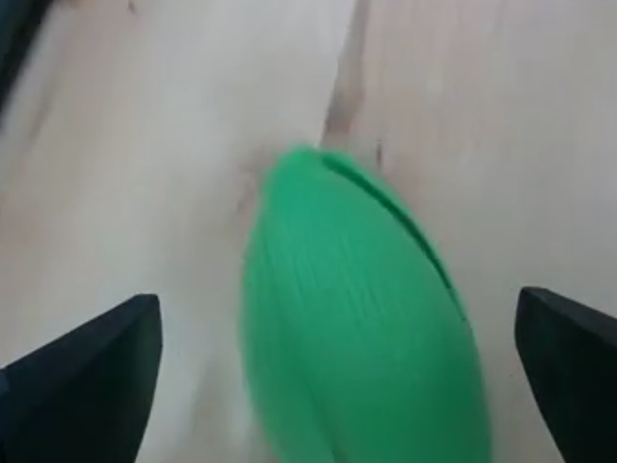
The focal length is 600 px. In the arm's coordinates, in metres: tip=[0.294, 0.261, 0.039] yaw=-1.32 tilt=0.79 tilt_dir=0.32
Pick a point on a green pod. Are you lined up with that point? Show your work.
Green pod: at (371, 346)
Going straight down, the gripper lands at: (336, 320)
Gap right in the image ≈ 0.006 m
Gap up in the image ≈ -0.005 m
Image right, in the arm's axes = (cos(yaw), sin(yaw)) = (cos(-1.32), sin(-1.32)) = (0.248, -0.969)
Image up, in the arm's axes = (-sin(yaw), cos(yaw)) = (0.969, 0.248)
Move = gap right × image right + gap up × image up = 0.006 × (0.248, -0.969) + (-0.005) × (0.969, 0.248) = (-0.003, -0.007) m
New position = tip + move = (0.294, 0.261) + (-0.003, -0.007) = (0.291, 0.254) m
Distance to move = √((-0.003)² + (-0.007)²) = 0.008 m
Lined up (within 0.02 m)? 0.008 < 0.02, so yes
